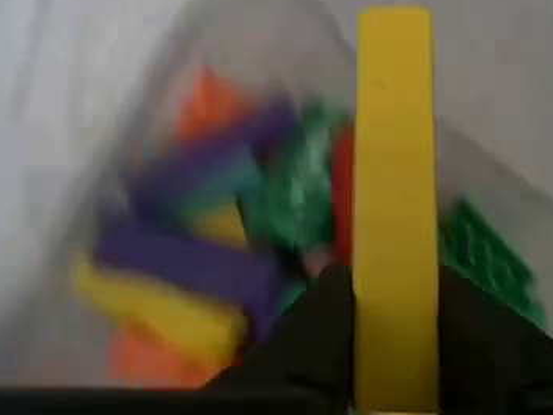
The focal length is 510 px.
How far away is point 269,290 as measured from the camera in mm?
223

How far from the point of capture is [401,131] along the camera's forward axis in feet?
0.291

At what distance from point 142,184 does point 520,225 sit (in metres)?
0.243

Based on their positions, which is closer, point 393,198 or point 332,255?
point 393,198

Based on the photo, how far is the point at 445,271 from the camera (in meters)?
0.093

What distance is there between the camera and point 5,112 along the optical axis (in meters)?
0.234

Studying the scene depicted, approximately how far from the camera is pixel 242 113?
0.772 feet

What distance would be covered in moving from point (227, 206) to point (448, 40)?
0.573 feet

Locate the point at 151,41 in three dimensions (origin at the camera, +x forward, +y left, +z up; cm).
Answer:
(24.8, 5.9, 7.9)

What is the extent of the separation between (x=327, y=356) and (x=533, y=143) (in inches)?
12.27

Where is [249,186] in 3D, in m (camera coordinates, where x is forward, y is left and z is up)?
(0.226, 0.012, 0.009)

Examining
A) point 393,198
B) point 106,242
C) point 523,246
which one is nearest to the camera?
point 393,198

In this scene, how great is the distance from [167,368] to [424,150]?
182 millimetres

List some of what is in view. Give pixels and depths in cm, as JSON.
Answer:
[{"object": "long yellow block", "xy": [393, 205], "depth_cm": 8.5}]

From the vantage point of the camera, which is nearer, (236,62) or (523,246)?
(236,62)

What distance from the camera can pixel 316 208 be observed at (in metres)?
0.223

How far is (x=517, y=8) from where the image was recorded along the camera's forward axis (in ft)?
1.013

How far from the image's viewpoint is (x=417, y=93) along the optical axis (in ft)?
0.296
